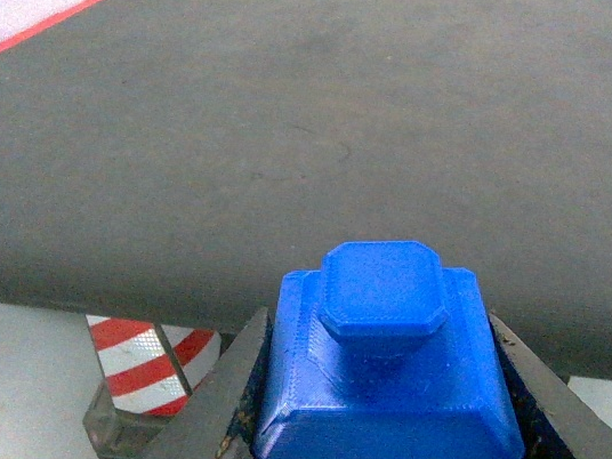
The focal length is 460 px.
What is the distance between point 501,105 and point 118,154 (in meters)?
0.46

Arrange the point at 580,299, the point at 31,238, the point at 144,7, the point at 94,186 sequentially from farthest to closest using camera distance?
the point at 144,7 > the point at 94,186 > the point at 31,238 > the point at 580,299

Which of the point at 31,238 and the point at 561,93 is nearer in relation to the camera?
the point at 31,238

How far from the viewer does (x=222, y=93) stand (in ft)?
2.04

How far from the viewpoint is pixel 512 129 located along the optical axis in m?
0.51

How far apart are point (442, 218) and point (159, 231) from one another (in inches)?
9.88

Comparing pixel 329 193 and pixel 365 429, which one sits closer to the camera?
pixel 365 429

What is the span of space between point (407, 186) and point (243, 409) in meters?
0.39

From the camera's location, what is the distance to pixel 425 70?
649mm

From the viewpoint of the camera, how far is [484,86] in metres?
0.60

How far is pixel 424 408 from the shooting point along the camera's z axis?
69mm

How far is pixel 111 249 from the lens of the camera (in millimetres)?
405

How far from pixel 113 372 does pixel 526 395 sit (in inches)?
39.60

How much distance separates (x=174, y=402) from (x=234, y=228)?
2.321 feet

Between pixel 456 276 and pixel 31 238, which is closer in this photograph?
pixel 456 276

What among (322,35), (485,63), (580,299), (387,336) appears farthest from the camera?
(322,35)

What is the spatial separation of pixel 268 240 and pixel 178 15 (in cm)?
69.9

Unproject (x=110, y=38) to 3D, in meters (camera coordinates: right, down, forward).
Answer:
(-0.339, -0.334, 0.819)

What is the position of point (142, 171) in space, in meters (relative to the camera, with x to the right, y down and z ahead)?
(-0.169, -0.060, 0.491)

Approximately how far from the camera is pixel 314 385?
7.5 cm

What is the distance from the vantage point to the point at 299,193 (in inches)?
17.41

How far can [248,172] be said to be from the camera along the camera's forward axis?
18.72 inches

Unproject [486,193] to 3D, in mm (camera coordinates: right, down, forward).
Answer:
(172, -34, 423)
